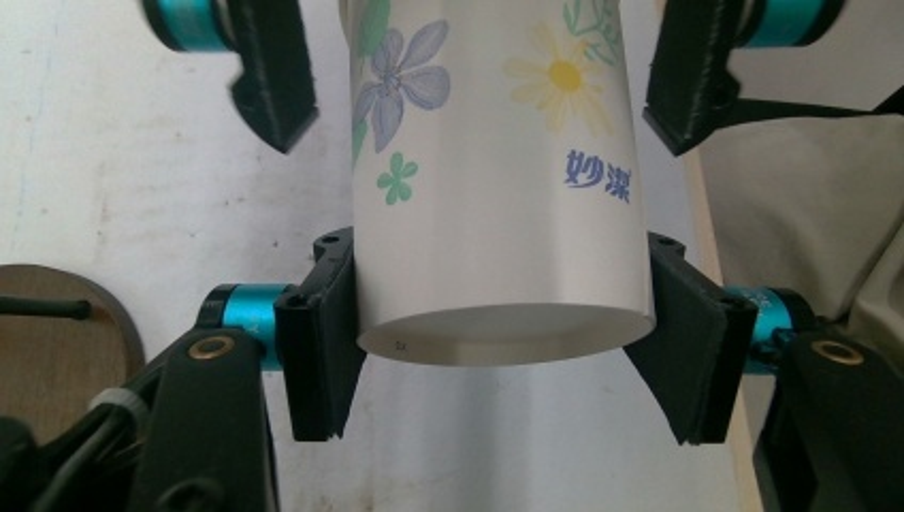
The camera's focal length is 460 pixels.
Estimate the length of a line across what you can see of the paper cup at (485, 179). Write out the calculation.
True span ≈ 4.5 cm
Edges: (355, 186), (638, 171)
Span in the image = √((638 − 355)² + (186 − 171)²) = 283 px
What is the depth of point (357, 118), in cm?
7.8
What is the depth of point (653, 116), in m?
0.104
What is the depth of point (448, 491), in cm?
17.5
